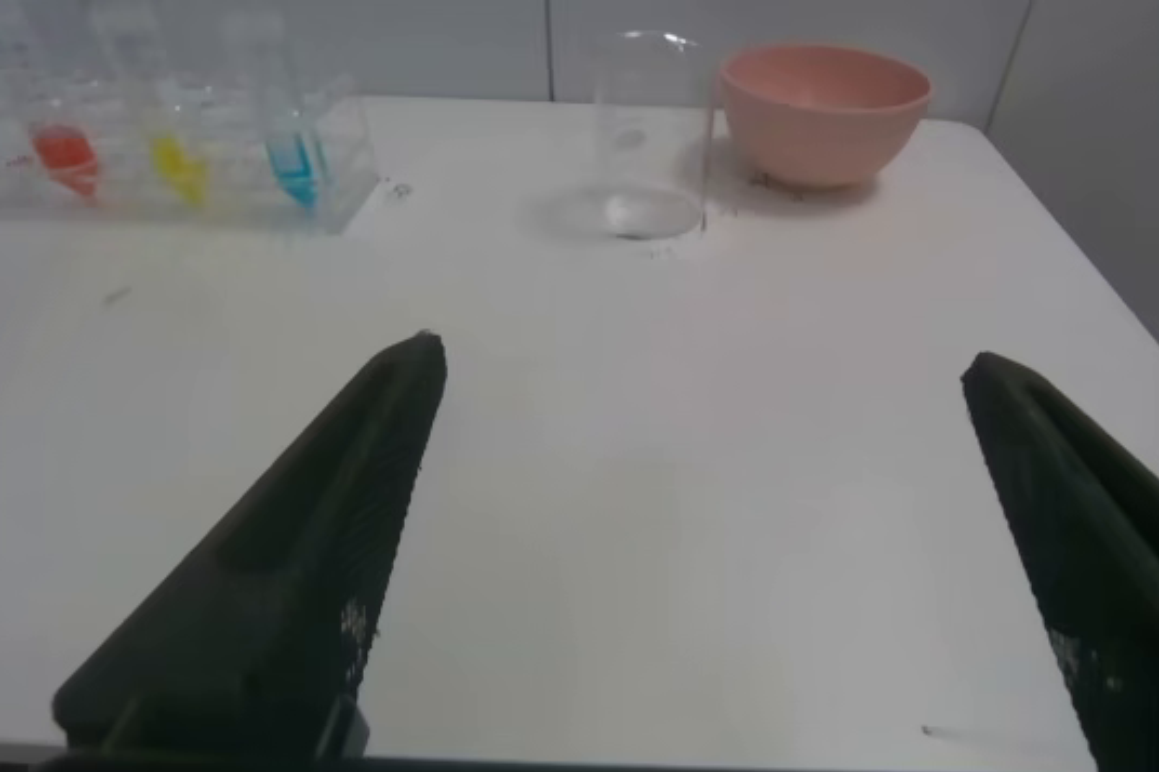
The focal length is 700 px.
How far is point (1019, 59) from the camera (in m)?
0.601
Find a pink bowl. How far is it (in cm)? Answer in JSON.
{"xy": [835, 87], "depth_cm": 55.1}
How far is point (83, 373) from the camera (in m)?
0.343
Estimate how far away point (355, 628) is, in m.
0.085
